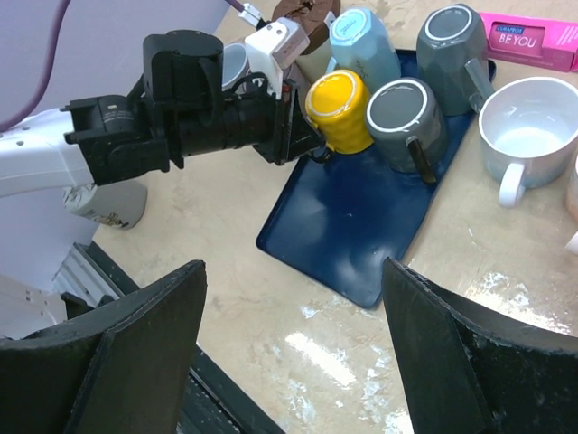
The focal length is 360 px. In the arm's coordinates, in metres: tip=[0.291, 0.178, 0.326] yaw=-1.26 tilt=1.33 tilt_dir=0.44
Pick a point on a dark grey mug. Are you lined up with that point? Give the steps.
Dark grey mug: pixel (452, 44)
Where the gripper would land, going straight down: (425, 339)
Offset right in the image ~ 0.092 m
Offset up in the image ~ 0.281 m
Image right, in the arm's axes = (cos(yaw), sin(yaw)) = (cos(-1.26), sin(-1.26)) = (0.306, -0.952)
Image up, in the arm's axes = (-sin(yaw), cos(yaw)) = (0.952, 0.306)
Move = offset right * image right + offset up * image up = 0.092 * (0.306, -0.952) + 0.281 * (0.952, 0.306) = (0.296, -0.002) m
Goal = tip + move = (0.291, 0.178) + (0.296, -0.002) = (0.587, 0.176) m
Distance to move = sqrt(0.296**2 + (-0.002)**2) = 0.296 m
Lined up (within 0.02 m)? 0.296 >= 0.02, so no
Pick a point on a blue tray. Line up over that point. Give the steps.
Blue tray: pixel (348, 212)
Where the gripper would land, going straight down: (425, 339)
Offset right in the image ~ -0.078 m
Offset up in the image ~ 0.171 m
Image right, in the arm's axes = (cos(yaw), sin(yaw)) = (cos(-1.26), sin(-1.26)) = (0.306, -0.952)
Image up, in the arm's axes = (-sin(yaw), cos(yaw)) = (0.952, 0.306)
Move = offset right * image right + offset up * image up = -0.078 * (0.306, -0.952) + 0.171 * (0.952, 0.306) = (0.139, 0.127) m
Goal = tip + move = (0.291, 0.178) + (0.139, 0.127) = (0.430, 0.305) m
Distance to move = sqrt(0.139**2 + 0.127**2) = 0.188 m
Lined up to begin with (within 0.02 m)? 0.188 >= 0.02, so no
